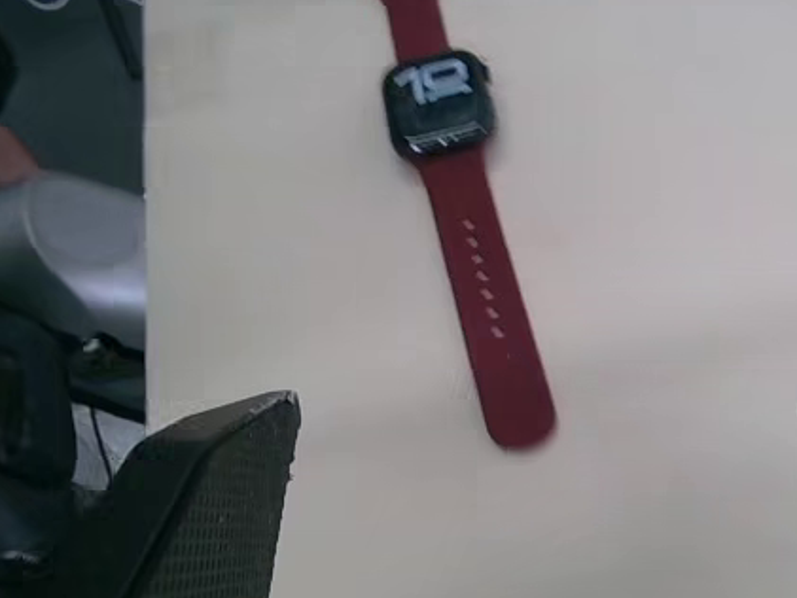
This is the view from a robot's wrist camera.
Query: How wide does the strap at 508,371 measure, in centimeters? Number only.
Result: 2.0
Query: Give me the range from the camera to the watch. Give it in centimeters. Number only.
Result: 25.3
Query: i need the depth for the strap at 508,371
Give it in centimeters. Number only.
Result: 22.5
